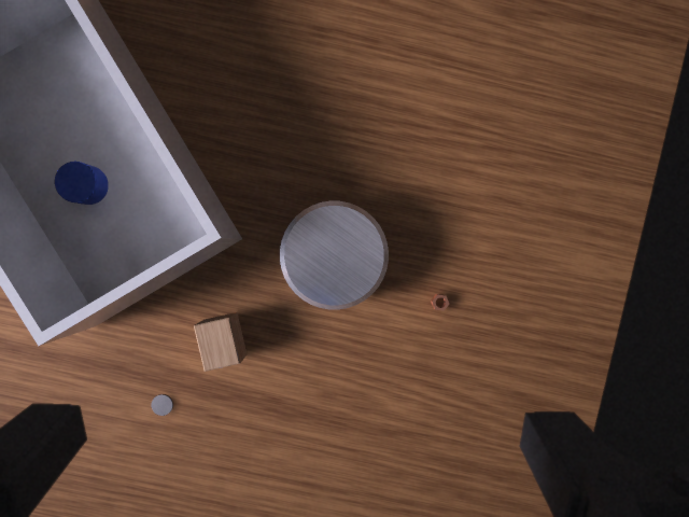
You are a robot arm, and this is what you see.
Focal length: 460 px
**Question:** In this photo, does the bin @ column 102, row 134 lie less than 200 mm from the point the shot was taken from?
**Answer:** no

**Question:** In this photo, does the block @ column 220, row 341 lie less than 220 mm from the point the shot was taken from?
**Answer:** no

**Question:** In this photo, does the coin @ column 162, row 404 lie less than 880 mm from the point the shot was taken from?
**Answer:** yes

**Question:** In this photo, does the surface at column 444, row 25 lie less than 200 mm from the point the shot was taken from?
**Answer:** no

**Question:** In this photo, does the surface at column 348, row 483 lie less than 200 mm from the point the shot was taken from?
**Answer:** no

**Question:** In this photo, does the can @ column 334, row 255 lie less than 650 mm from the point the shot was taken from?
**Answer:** yes

